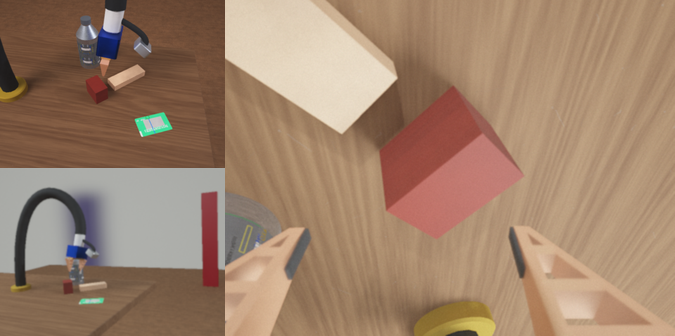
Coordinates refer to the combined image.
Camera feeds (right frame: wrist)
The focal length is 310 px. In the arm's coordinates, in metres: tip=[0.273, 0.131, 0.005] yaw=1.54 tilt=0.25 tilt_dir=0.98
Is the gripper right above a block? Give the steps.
Block: at (445, 166)
Spot straight below the gripper: (387, 109)
Error right in the picture ~ 0.021 m
Error up in the picture ~ -0.005 m
Picture right, in the arm's axes = (cos(yaw), sin(yaw)) = (cos(1.54), sin(1.54)) = (0.031, 1.000)
Picture up, in the arm's axes = (-sin(yaw), cos(yaw)) = (-1.000, 0.031)
Move = error right * picture right + error up * picture up = 0.021 * (0.031, 1.000) + (-0.005) * (-1.000, 0.031) = (0.006, 0.021) m
New position = tip + move = (0.273, 0.131) + (0.006, 0.021) = (0.279, 0.152) m
Distance to move = sqrt(0.006**2 + 0.021**2) = 0.022 m
Lined up (within 0.02 m)? 0.022 >= 0.02, so no
